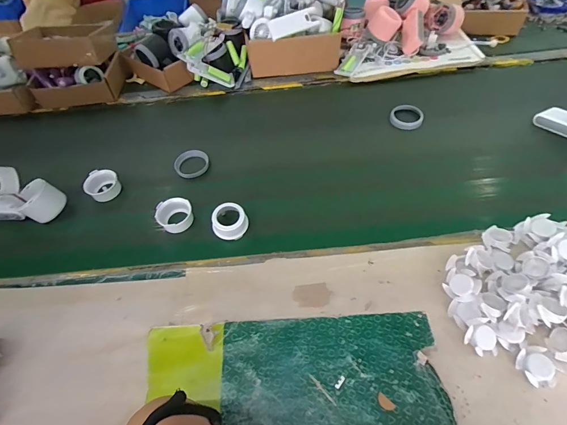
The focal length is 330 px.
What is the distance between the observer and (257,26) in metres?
0.684

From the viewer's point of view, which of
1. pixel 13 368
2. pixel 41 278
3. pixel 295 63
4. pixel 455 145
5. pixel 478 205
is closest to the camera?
pixel 13 368

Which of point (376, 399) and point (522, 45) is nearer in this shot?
point (376, 399)

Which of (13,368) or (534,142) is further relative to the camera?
(534,142)

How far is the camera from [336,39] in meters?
0.686

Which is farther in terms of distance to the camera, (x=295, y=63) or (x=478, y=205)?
(x=295, y=63)

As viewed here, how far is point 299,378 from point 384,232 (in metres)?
0.257

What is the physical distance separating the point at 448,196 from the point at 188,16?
658mm

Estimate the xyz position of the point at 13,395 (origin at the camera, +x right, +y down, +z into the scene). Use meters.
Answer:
(-0.314, 0.213, 0.382)

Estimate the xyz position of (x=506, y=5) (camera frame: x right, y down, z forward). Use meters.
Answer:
(0.507, -0.471, 0.759)

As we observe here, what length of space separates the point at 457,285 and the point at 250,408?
0.284 m

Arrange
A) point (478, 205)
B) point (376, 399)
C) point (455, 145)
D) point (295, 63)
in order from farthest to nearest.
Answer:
1. point (295, 63)
2. point (455, 145)
3. point (478, 205)
4. point (376, 399)

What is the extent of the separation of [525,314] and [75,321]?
0.545 metres

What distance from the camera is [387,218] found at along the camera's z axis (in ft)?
1.743

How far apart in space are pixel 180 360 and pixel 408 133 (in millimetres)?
530

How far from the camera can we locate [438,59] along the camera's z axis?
0.706m

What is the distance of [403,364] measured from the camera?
14.86 inches

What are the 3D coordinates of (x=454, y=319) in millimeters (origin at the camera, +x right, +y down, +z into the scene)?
(204, 128, 398)

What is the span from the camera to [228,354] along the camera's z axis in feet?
1.289

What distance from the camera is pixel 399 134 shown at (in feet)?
2.014

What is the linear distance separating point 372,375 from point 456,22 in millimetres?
750

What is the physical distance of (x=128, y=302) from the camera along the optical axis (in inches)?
17.24

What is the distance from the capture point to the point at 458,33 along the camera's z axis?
743mm
